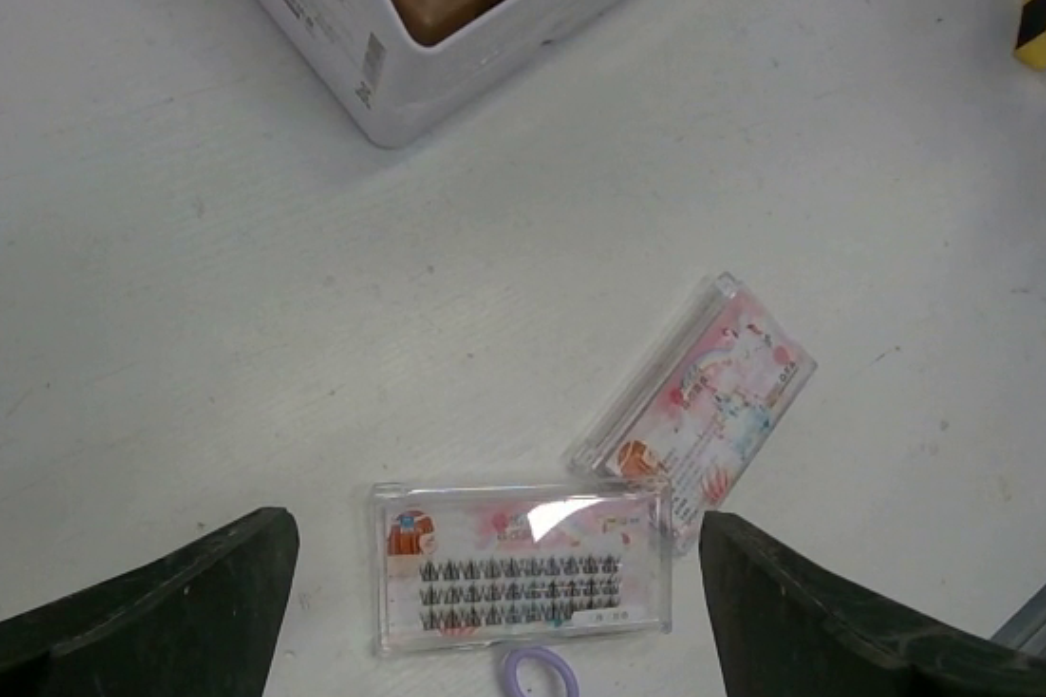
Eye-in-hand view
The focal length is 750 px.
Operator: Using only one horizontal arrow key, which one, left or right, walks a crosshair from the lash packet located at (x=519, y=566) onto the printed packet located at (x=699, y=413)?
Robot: right
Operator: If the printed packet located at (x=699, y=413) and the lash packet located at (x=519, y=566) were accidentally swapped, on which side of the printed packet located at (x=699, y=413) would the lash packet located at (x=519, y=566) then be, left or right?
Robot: right
